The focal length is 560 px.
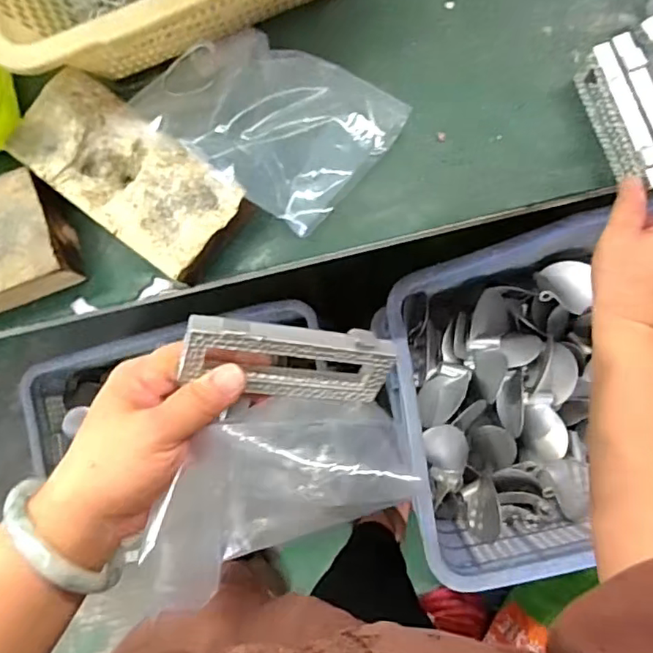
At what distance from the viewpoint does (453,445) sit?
2.257 feet

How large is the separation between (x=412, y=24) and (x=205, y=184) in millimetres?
219

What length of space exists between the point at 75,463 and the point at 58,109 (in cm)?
30.0

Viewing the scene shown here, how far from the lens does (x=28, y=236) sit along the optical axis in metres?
0.429

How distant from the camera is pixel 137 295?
464mm

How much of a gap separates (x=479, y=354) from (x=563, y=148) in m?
0.316

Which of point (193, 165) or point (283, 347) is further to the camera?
point (193, 165)

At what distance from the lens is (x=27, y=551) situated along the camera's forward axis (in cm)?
25.2

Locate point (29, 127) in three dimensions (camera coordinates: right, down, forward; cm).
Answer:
(-23.3, -15.7, 44.0)

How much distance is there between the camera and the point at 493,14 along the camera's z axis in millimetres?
444

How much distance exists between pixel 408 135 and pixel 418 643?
35.5 cm

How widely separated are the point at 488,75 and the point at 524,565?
48.8cm

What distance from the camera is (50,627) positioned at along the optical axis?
269 millimetres

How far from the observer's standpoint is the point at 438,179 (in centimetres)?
44.1

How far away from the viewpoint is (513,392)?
0.681m

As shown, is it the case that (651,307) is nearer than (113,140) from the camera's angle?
Yes

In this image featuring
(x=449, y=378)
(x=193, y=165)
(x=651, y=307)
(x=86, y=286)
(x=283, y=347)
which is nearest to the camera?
(x=283, y=347)

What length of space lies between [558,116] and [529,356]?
32.3cm

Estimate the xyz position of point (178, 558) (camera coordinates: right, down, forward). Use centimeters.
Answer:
(-8.5, 13.4, 32.4)

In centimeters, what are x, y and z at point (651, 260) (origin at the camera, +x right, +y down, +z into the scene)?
(20.6, -4.2, 34.7)

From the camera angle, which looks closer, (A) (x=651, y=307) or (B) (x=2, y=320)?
(A) (x=651, y=307)

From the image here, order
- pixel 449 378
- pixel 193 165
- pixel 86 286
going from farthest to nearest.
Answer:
pixel 449 378
pixel 86 286
pixel 193 165

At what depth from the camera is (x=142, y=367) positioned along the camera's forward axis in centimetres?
29.3
